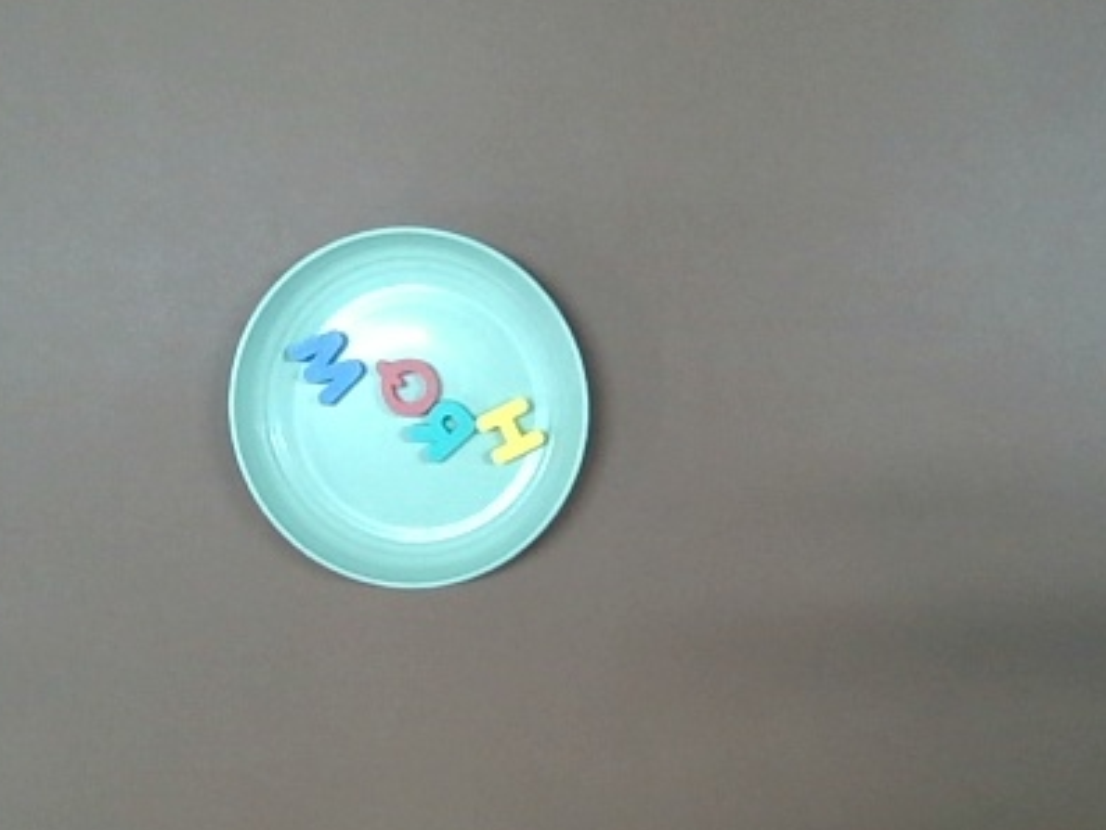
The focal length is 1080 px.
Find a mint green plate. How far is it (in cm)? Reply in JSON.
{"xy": [344, 472], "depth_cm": 62.2}
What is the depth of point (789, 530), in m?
0.627
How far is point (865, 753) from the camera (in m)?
0.644
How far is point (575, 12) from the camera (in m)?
0.591
